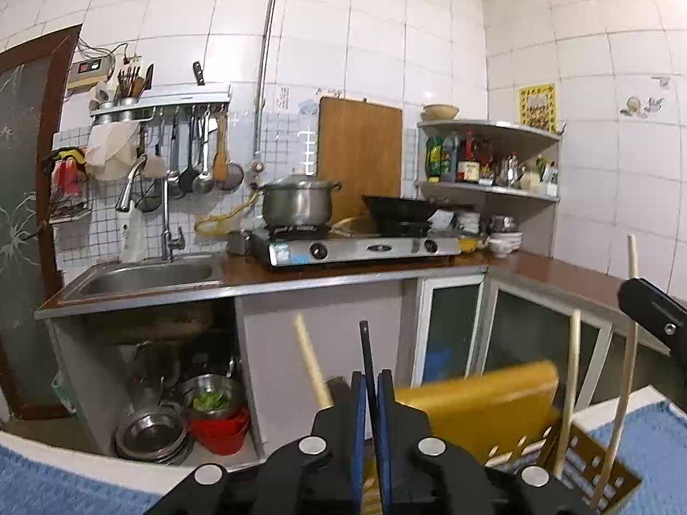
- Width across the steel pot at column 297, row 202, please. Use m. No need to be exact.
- 0.23 m
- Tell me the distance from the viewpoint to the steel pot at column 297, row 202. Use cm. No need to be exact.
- 102 cm
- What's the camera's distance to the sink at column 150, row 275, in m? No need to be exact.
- 0.89 m
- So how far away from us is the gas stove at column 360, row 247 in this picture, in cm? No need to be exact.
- 104 cm
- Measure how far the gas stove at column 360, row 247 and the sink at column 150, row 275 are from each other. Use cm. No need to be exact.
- 69 cm
